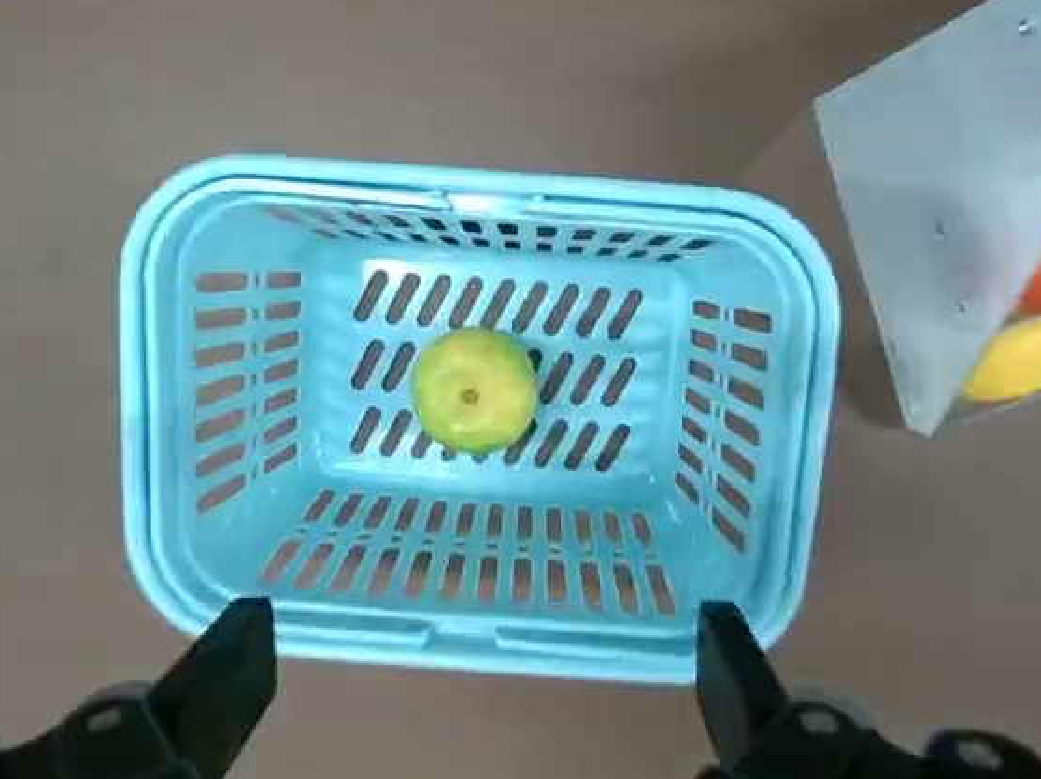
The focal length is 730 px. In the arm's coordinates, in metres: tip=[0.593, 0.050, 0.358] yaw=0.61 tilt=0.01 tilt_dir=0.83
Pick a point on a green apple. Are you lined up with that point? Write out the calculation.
Green apple: at (473, 376)
Going straight down, the gripper lands at: (517, 400)
Offset right in the image ≈ -0.026 m
Offset up in the image ≈ 0.015 m
Image right, in the arm's axes = (cos(yaw), sin(yaw)) = (cos(0.61), sin(0.61)) = (0.820, 0.573)
Image up, in the arm's axes = (-sin(yaw), cos(yaw)) = (-0.573, 0.820)
Move = offset right * image right + offset up * image up = -0.026 * (0.820, 0.573) + 0.015 * (-0.573, 0.820) = (-0.030, -0.003) m
Goal = tip + move = (0.593, 0.050) + (-0.030, -0.003) = (0.563, 0.047) m
Length of the move = sqrt((-0.030)^2 + (-0.003)^2) = 0.030 m
Lined up (within 0.02 m)? 0.030 >= 0.02, so no
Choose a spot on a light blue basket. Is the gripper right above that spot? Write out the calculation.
Light blue basket: at (671, 309)
Going straight down, the gripper lands at: (517, 400)
Offset right in the image ≈ 0.104 m
Offset up in the image ≈ 0.053 m
Image right, in the arm's axes = (cos(yaw), sin(yaw)) = (cos(0.61), sin(0.61)) = (0.820, 0.573)
Image up, in the arm's axes = (-sin(yaw), cos(yaw)) = (-0.573, 0.820)
Move = offset right * image right + offset up * image up = 0.104 * (0.820, 0.573) + 0.053 * (-0.573, 0.820) = (0.055, 0.103) m
Goal = tip + move = (0.593, 0.050) + (0.055, 0.103) = (0.648, 0.153) m
Length of the move = sqrt(0.055^2 + 0.103^2) = 0.117 m
Lined up (within 0.02 m)? 0.117 >= 0.02, so no
